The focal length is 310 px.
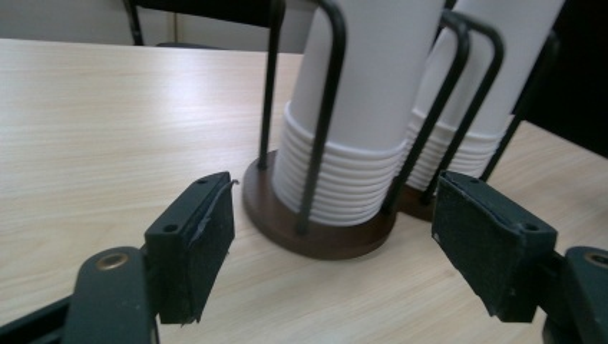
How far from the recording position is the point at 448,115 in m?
0.207

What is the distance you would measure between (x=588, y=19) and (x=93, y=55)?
3.878 ft

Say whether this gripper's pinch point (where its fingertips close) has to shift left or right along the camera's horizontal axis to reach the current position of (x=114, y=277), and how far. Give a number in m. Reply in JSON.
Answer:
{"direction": "left", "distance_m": 0.047}

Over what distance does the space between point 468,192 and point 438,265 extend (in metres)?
0.126

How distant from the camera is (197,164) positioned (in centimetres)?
23.0

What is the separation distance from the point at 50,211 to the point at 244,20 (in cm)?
92.3

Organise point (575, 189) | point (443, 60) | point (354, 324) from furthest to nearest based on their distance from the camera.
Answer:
point (575, 189)
point (443, 60)
point (354, 324)

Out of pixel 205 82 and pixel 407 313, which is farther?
pixel 205 82

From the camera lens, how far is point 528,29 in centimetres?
17.5

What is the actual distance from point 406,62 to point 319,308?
12.5cm

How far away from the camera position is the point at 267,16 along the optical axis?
95.0 cm

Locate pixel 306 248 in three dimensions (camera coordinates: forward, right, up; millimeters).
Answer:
(174, 2, -43)

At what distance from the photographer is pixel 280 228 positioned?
177 mm

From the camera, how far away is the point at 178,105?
303mm

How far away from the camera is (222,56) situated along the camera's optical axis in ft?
1.510

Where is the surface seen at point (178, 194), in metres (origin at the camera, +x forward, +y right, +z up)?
(0.201, -0.081, -0.015)

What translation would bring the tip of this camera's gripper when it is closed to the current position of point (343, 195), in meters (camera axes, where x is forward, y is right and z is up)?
(0.061, 0.012, -0.007)

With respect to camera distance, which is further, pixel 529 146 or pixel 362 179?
pixel 529 146

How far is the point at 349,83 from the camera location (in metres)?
0.143

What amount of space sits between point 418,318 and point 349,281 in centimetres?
3.9

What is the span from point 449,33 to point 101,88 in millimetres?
309

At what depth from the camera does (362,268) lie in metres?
0.179

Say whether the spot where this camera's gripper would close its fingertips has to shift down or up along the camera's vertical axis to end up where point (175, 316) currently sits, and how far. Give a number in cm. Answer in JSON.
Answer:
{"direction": "down", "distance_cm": 2.7}

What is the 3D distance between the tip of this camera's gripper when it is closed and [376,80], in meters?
0.061

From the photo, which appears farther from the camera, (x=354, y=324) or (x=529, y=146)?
(x=529, y=146)

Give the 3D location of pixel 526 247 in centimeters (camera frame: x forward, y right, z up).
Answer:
(6.5, 4.7, -1.6)

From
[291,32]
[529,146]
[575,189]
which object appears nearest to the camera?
[575,189]
